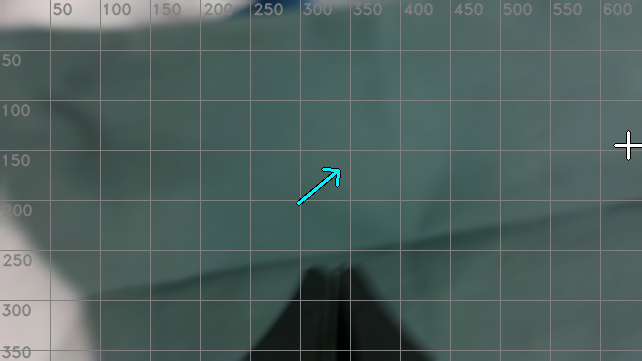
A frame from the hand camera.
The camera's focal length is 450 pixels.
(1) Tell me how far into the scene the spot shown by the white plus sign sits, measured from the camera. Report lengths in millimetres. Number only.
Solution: 207
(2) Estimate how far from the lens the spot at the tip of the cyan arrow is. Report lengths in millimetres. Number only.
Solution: 209
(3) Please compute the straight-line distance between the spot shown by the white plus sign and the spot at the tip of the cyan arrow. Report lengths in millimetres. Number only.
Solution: 132
